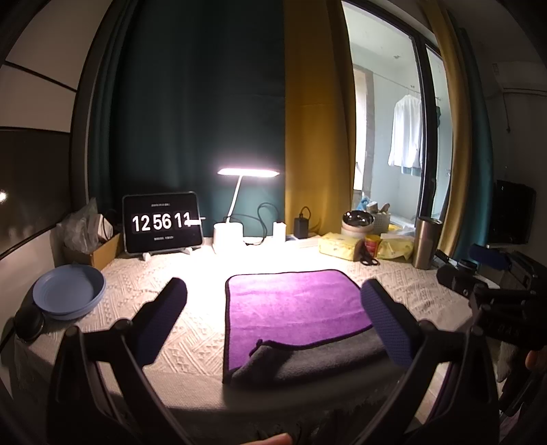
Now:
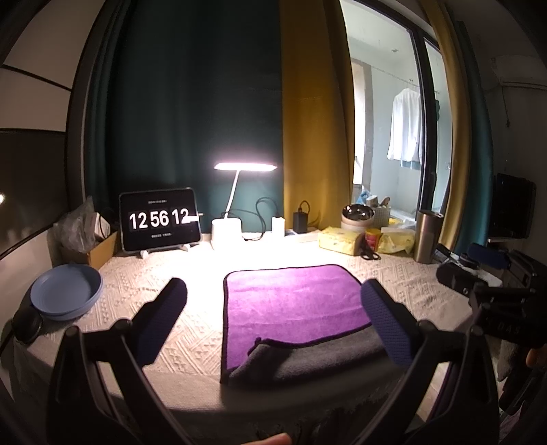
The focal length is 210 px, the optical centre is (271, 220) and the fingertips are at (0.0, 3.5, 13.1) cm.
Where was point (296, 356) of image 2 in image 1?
[296, 358]
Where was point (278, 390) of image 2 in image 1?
[279, 390]
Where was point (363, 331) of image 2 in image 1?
[361, 334]
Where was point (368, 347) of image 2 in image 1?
[366, 349]
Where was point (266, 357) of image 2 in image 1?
[268, 358]
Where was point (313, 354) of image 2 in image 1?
[313, 356]
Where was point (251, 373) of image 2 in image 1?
[253, 374]
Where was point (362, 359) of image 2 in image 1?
[361, 361]
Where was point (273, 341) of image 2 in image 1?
[274, 343]
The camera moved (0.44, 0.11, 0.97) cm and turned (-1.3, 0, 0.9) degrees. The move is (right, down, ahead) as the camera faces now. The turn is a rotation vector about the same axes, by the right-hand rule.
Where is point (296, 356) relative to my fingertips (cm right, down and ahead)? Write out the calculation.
Match in image 1: (296, 358)
Lens distortion: too large to triangulate
Depth by eye ≈ 24.3 cm
Right of the camera ≈ 3.3 cm
Down from the camera ≈ 18.7 cm
From the fingertips = (right, down, depth) − fingertips = (3.3, 18.7, 24.3) − (0.0, 3.5, 13.1) = (3.3, 15.2, 11.2) cm
Between the fingers? no
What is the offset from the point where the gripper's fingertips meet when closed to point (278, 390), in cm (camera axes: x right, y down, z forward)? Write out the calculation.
Match in image 1: (279, 390)
Lens distortion: too large to triangulate
Depth by eye ≈ 19.5 cm
Right of the camera ≈ 0.8 cm
Down from the camera ≈ 20.9 cm
From the fingertips = (right, down, depth) − fingertips = (0.8, 20.9, 19.5) − (0.0, 3.5, 13.1) = (0.8, 17.4, 6.4) cm
Between the fingers? no
